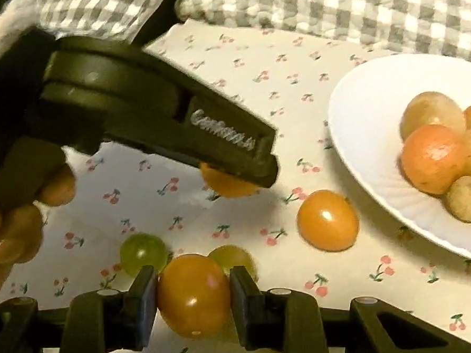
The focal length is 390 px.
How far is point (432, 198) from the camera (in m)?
0.206
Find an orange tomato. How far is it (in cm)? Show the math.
Position in the image: (194, 296)
Endpoints: (194, 254), (194, 339)
Size in pixels = 339 - 254 = 85 px
Physical size ≈ 3.0 cm
Distance from the camera = focal length · physical size / size in pixels = 390 · 3.0 / 85 = 13.8 cm
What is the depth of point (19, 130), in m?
0.110
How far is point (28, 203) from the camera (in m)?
0.131
